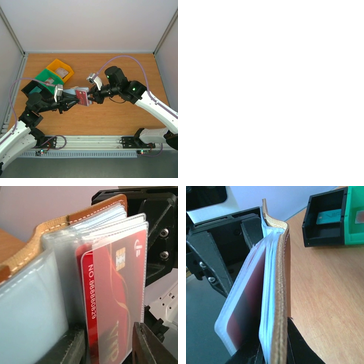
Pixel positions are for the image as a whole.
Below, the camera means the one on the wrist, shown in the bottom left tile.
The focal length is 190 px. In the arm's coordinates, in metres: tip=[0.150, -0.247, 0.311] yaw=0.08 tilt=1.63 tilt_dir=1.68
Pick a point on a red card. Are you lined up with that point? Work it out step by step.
Red card: pixel (114, 297)
Going straight down, the gripper lands at: (109, 332)
Error right in the image ≈ -0.006 m (measured in the arm's xy plane; from this camera angle, the point appears right of the landing spot)
Error up in the image ≈ 0.006 m
Image right, in the arm's axes = (cos(yaw), sin(yaw)) = (cos(0.08), sin(0.08)) = (0.997, 0.080)
Image up, in the arm's axes = (-sin(yaw), cos(yaw)) = (-0.080, 0.997)
Move = error right × image right + error up × image up = -0.006 × (0.997, 0.080) + 0.006 × (-0.080, 0.997) = (-0.006, 0.006) m
Target = tip + move = (0.150, -0.247) + (-0.006, 0.006) = (0.144, -0.241) m
Length of the move = √((-0.006)² + 0.006²) = 0.008 m
Lined up (within 0.02 m)? 0.008 < 0.02, so yes
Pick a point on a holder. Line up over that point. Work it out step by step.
Holder: pixel (11, 316)
Going straight down, the gripper lands at: (109, 332)
Error right in the image ≈ -0.041 m
Error up in the image ≈ -0.031 m (measured in the arm's xy plane; from this camera angle, the point appears above the landing spot)
Image right, in the arm's axes = (cos(yaw), sin(yaw)) = (cos(0.08), sin(0.08)) = (0.997, 0.080)
Image up, in the arm's axes = (-sin(yaw), cos(yaw)) = (-0.080, 0.997)
Move = error right × image right + error up × image up = -0.041 × (0.997, 0.080) + (-0.031) × (-0.080, 0.997) = (-0.038, -0.034) m
Target = tip + move = (0.150, -0.247) + (-0.038, -0.034) = (0.112, -0.281) m
Length of the move = √((-0.038)² + (-0.034)²) = 0.051 m
Lined up already (within 0.02 m)? 0.051 ≥ 0.02, so no
